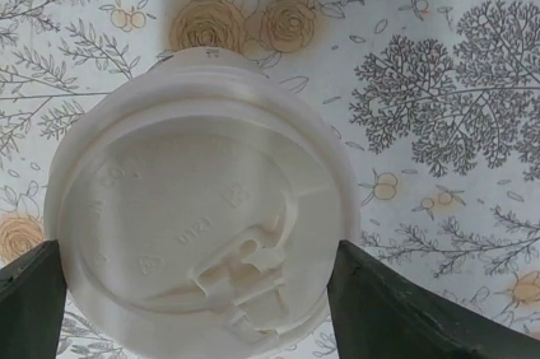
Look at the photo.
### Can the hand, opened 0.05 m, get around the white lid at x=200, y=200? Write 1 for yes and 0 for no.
0

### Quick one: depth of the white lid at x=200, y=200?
13.9 cm

